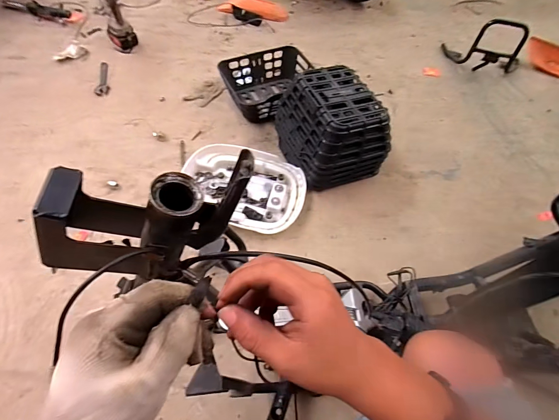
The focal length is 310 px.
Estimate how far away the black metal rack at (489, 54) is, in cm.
131.6
